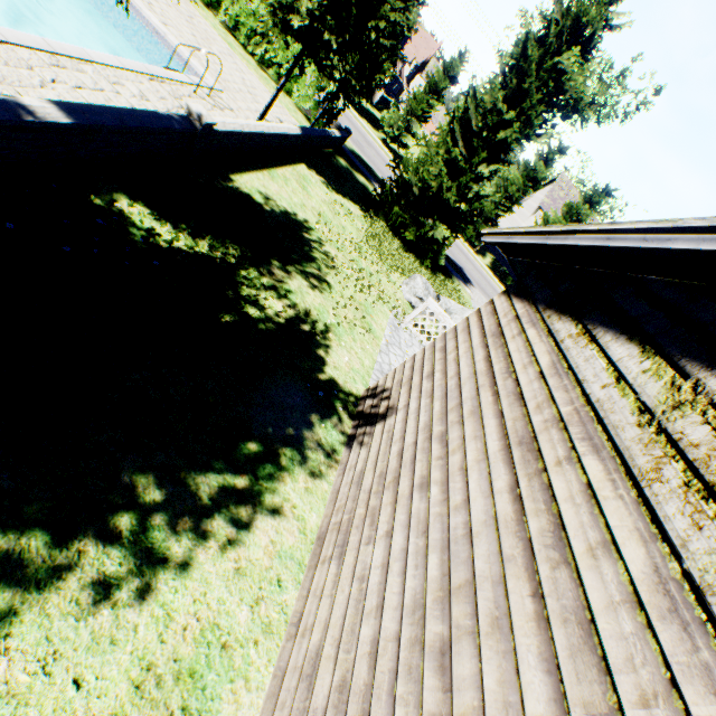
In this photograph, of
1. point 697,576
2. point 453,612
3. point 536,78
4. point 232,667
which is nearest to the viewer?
point 697,576

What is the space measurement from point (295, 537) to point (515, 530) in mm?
2788

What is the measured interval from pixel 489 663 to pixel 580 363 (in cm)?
248

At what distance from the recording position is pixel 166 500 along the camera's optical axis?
142 inches

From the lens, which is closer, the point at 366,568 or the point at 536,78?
the point at 366,568

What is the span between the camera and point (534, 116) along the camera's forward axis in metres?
12.4

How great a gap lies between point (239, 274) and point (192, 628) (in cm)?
516

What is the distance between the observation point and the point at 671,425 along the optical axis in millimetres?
2305

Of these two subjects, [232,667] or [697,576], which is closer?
[697,576]

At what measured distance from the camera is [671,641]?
163cm

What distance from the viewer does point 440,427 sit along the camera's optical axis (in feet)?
14.0

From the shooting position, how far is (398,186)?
16.3 metres

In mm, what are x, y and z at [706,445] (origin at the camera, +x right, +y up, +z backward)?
(2025, -510, -2080)

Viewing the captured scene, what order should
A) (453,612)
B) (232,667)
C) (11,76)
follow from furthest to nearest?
(11,76) → (232,667) → (453,612)

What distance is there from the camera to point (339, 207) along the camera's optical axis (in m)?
12.9

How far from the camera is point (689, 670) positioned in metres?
1.53

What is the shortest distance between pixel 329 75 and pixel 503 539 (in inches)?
704

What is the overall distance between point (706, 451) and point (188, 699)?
414 centimetres

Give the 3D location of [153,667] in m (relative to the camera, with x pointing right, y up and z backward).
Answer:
(-1.64, -2.48, -2.87)

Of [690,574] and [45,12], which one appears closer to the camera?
[690,574]

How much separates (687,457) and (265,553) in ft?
12.8

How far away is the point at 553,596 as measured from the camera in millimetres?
2115

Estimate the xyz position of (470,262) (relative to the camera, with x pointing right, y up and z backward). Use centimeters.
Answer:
(934, 795, -2975)
